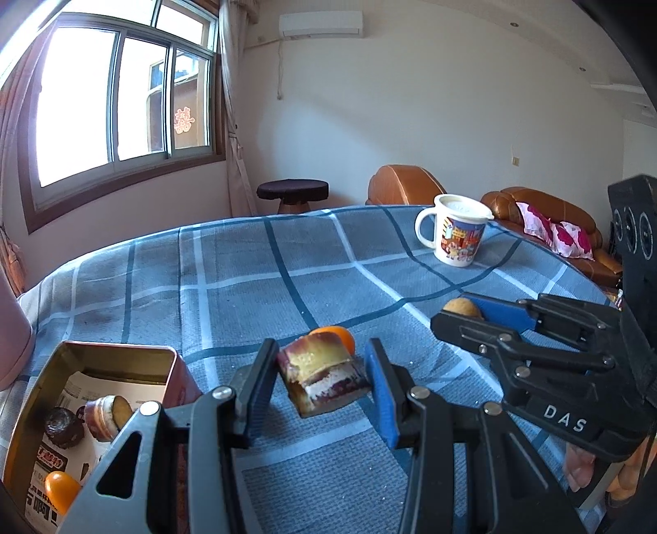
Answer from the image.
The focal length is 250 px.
<question>How far into the scene is the point at (243, 145), counting from the camera?</question>
<answer>In camera coordinates, the point at (243, 145) has a depth of 2144 millimeters.</answer>
<question>Taking 1000 millimeters as the threshold, is the point at (391, 141) beyond it from the camera? Write 1 for yes and 0 for no.</question>
<answer>1</answer>
<question>From the camera, how far is the point at (230, 354)?</question>
<answer>The photo places the point at (230, 354) at a depth of 199 millimeters.</answer>
<question>Measure the point at (191, 241) to the point at (227, 135), straight line.</question>
<answer>A string stretched from the point at (191, 241) to the point at (227, 135) would measure 2111 millimeters.</answer>
<question>Next: depth of the point at (191, 241) minus depth of the point at (293, 425).</question>
<answer>Relative to the point at (293, 425), the point at (191, 241) is further back by 155 millimeters.</answer>
<question>closest to cam between the point at (227, 135) and the point at (302, 353)?</question>
<answer>In the comparison between the point at (227, 135) and the point at (302, 353), the closer to the camera is the point at (302, 353).</answer>
